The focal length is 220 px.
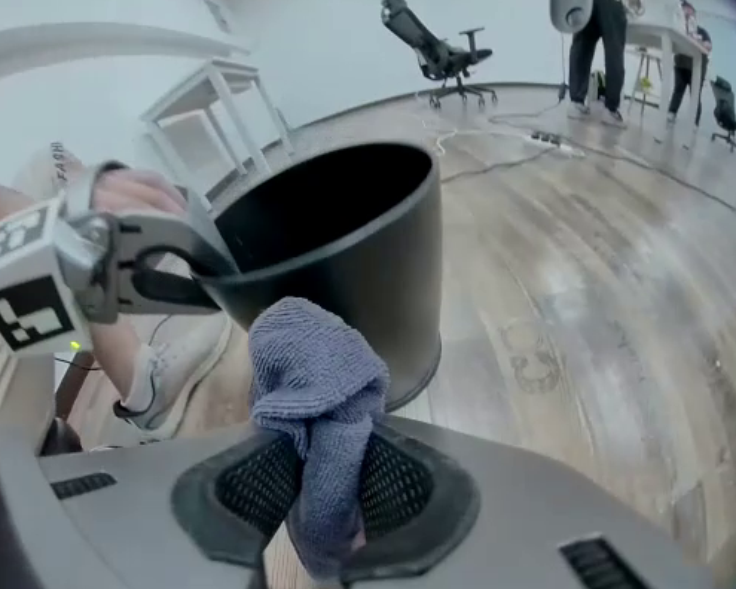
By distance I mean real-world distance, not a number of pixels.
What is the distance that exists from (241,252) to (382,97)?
11.893ft

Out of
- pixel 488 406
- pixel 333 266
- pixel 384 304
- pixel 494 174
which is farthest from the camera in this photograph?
pixel 494 174

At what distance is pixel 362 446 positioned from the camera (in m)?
0.082

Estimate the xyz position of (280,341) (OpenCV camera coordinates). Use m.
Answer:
(-0.034, 0.018, 0.081)

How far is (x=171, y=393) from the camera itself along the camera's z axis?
0.285 meters

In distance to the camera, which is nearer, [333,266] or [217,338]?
[333,266]

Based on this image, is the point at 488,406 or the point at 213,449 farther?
the point at 488,406

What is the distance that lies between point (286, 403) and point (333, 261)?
66mm

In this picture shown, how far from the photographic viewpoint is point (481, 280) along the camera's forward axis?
387 mm

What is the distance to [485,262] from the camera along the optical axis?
16.23 inches

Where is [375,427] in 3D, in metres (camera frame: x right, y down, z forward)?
(0.005, 0.055, 0.085)

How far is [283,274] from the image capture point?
10.2 cm

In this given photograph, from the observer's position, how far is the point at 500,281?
1.233 feet

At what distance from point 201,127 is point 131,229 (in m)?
2.116

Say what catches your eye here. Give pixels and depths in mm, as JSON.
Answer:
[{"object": "cloth", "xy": [314, 371], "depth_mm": 79}]

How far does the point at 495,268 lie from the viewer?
1.305ft

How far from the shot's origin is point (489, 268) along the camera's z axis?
0.401 meters

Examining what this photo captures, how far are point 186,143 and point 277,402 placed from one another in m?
2.005
